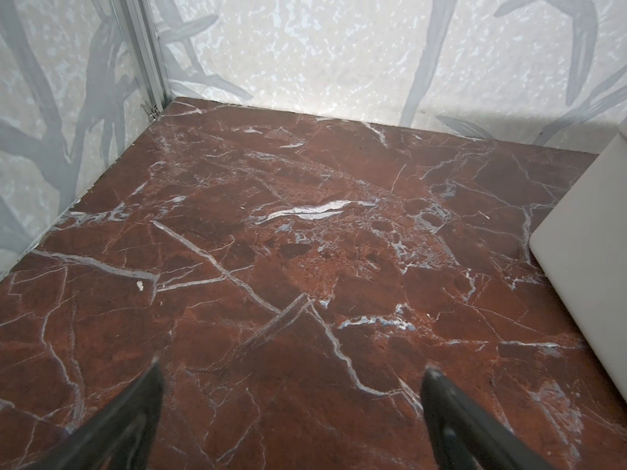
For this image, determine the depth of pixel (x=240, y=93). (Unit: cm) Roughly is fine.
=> 41
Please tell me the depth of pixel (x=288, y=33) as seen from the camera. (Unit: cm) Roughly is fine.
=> 35
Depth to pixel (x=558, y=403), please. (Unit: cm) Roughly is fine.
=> 18
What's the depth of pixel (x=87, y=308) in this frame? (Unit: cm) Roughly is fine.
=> 17
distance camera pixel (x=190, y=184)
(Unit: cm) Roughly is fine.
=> 26
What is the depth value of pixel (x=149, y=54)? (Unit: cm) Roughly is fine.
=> 35
